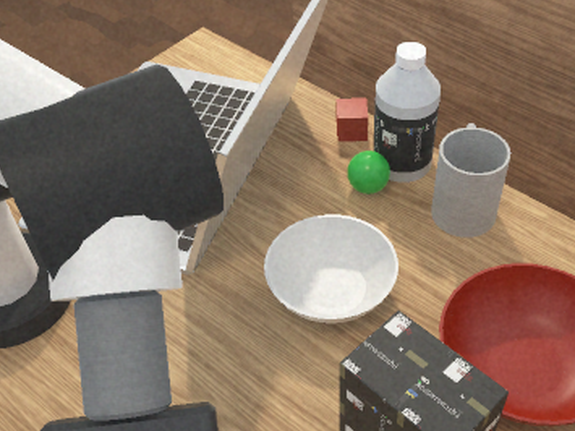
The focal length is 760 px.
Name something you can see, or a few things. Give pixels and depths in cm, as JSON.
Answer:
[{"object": "box", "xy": [415, 425], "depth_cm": 46.9}, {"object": "ball", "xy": [368, 172], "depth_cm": 81.9}, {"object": "bowl", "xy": [331, 268], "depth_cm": 77.9}]

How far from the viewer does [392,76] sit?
78.9 cm

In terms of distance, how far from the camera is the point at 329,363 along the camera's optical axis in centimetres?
70.6

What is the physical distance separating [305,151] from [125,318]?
52.1cm

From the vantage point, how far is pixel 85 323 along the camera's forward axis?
41.8 cm

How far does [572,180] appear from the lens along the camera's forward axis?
1040 mm

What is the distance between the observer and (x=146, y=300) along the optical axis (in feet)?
1.39

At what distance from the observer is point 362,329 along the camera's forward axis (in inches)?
28.74

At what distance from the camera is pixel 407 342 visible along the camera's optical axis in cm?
51.0

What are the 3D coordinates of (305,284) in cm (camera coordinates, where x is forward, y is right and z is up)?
(76.6, 1.9, -7.0)

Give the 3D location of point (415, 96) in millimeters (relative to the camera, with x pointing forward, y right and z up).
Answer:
(782, 132, 122)

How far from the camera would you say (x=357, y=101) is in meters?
0.91
